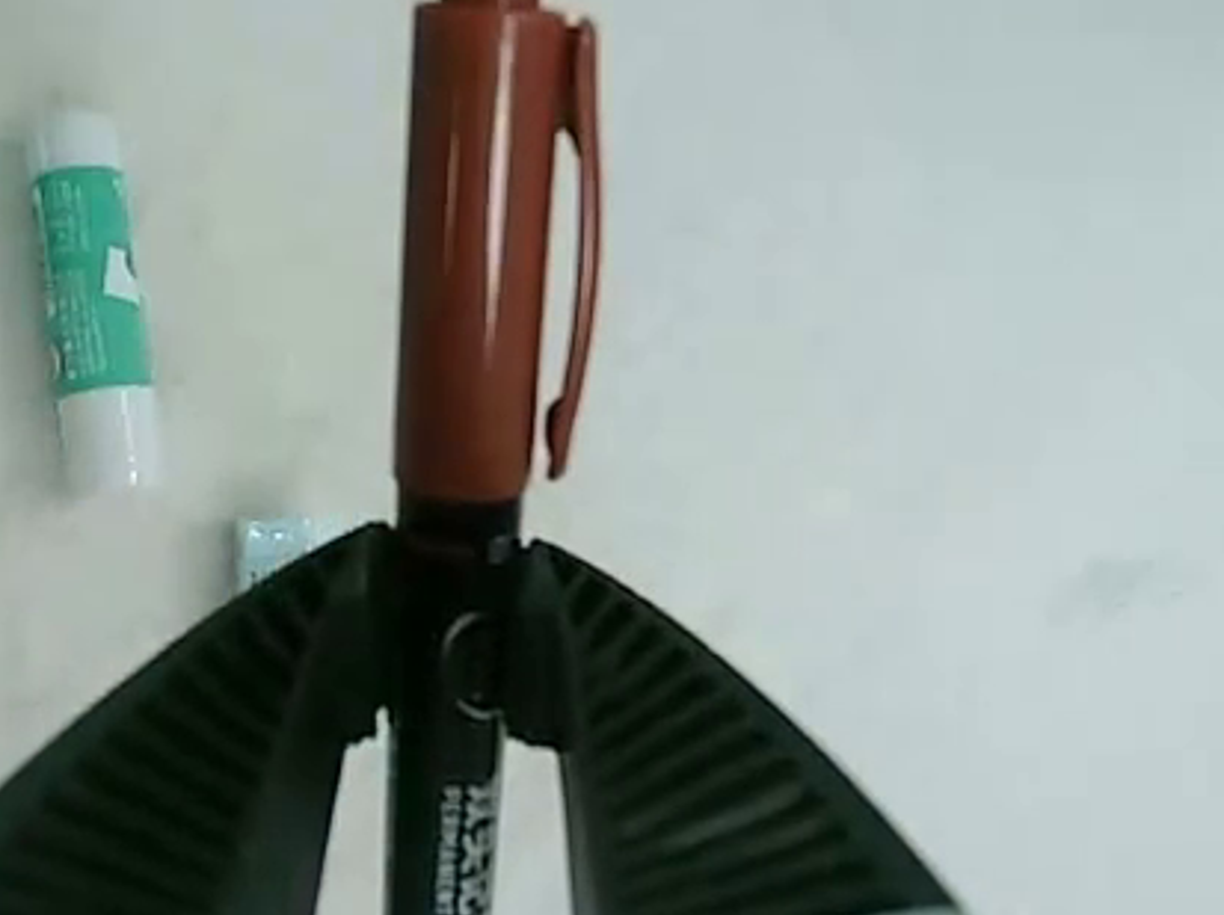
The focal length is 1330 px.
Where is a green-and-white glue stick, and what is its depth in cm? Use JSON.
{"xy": [93, 288], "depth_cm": 28.1}
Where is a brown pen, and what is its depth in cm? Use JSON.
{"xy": [502, 66], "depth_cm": 11.8}
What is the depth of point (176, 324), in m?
0.301
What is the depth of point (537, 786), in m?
0.307
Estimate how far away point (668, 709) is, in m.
0.109
